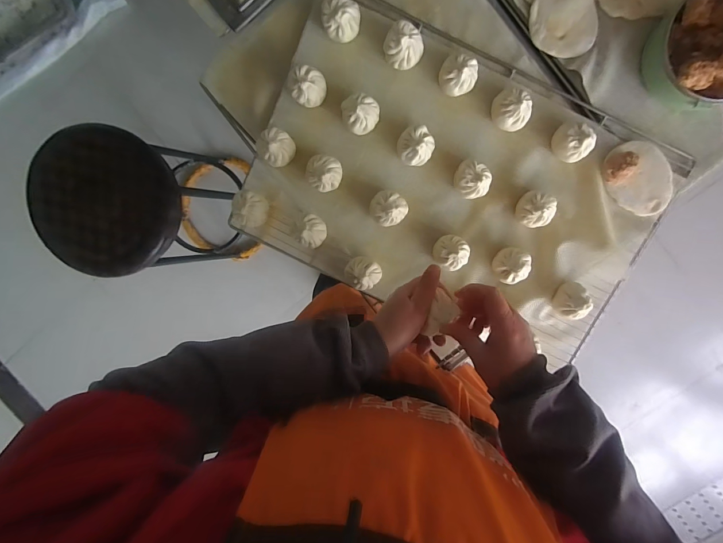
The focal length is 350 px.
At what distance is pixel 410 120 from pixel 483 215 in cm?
17.8

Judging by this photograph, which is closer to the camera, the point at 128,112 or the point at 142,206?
the point at 142,206

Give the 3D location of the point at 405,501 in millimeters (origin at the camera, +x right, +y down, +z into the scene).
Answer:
(25, 131, 200)

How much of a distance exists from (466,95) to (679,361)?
4.959 feet

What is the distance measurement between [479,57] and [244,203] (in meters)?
0.404

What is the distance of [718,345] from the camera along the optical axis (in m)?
1.317

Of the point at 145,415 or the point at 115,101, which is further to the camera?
the point at 115,101

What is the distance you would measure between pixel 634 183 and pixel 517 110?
214 mm

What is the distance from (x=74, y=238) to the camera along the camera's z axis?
774 mm

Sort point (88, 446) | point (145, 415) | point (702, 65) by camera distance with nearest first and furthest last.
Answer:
point (88, 446) < point (145, 415) < point (702, 65)

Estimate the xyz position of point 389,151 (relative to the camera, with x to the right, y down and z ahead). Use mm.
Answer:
(43, -181, 530)

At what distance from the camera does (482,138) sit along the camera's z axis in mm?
514

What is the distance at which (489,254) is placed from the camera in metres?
0.539

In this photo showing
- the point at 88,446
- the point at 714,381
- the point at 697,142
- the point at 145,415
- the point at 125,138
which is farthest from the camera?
the point at 714,381

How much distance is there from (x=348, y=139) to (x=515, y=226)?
0.287m

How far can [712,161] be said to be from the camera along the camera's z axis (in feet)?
1.629

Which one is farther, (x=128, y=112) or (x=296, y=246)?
(x=128, y=112)

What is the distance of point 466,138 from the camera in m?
0.518

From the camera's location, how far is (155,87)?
133.5 cm

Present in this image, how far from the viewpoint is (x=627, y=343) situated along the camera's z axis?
1.351m

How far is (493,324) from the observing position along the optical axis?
35.3cm

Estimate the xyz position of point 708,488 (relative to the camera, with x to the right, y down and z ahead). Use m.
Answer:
(1.389, 0.866, 1.354)

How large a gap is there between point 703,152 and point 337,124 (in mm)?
542
